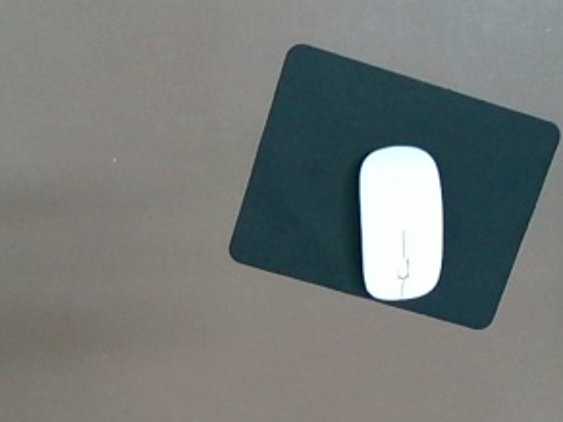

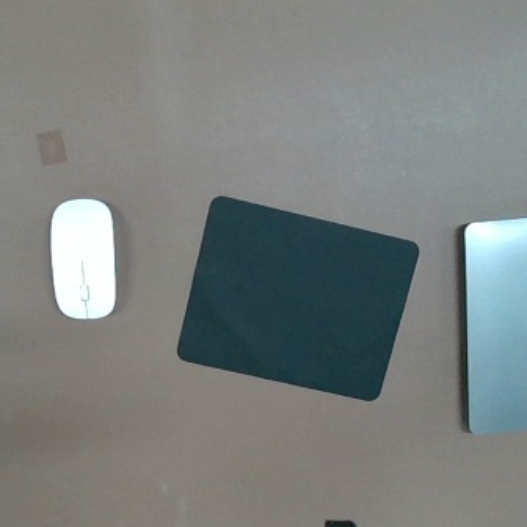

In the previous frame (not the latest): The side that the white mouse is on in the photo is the right.
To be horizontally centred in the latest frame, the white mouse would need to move right.
